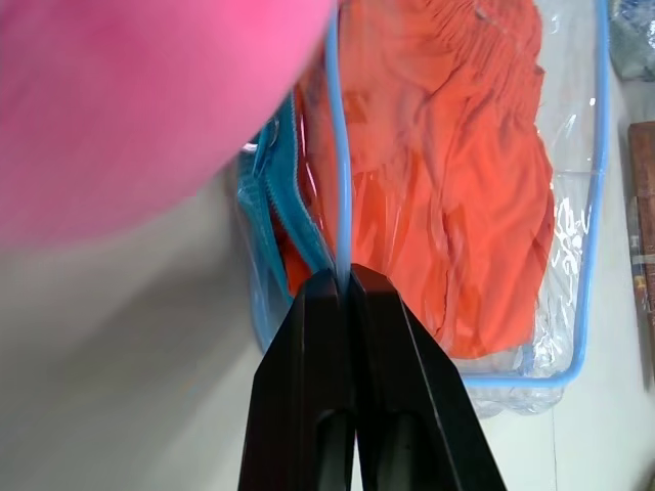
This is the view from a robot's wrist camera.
- Tell me if the point at (446, 49) is nearer to the camera than 30 cm. (yes/no)
- Yes.
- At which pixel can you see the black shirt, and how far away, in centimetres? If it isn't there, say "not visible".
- not visible
- Straight-line distance, the point at (376, 297) to the orange cloth at pixel (450, 206), in centimetres? If it isn't there, say "not visible".
- 8.5 cm.
